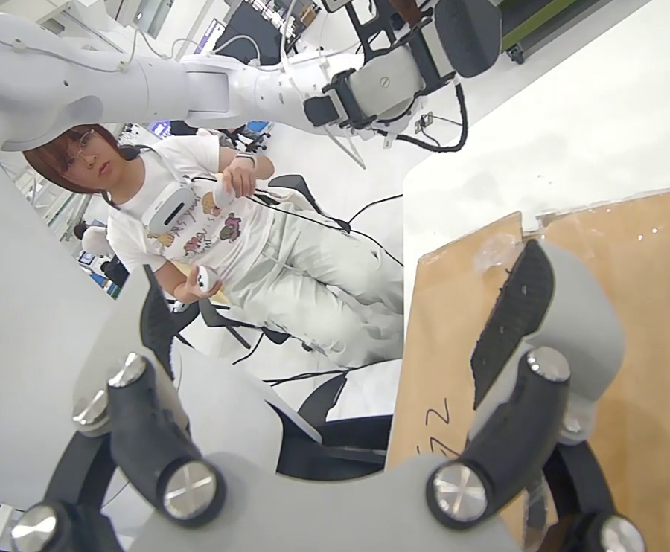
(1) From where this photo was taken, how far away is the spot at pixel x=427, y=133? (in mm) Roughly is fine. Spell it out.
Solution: One thousand seven hundred sixteen millimetres.
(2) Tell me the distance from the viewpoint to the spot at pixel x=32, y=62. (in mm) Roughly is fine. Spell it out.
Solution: Three hundred thirty millimetres.
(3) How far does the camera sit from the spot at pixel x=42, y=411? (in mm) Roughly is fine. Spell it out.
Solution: Three hundred two millimetres.
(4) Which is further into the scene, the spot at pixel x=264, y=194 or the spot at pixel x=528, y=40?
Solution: The spot at pixel x=528, y=40.
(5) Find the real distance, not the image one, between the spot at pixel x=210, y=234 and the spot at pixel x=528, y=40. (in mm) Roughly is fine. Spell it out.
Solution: One thousand five hundred eighty-six millimetres.
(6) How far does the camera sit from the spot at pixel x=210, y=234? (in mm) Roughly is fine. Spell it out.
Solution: Nine hundred sixty-five millimetres.
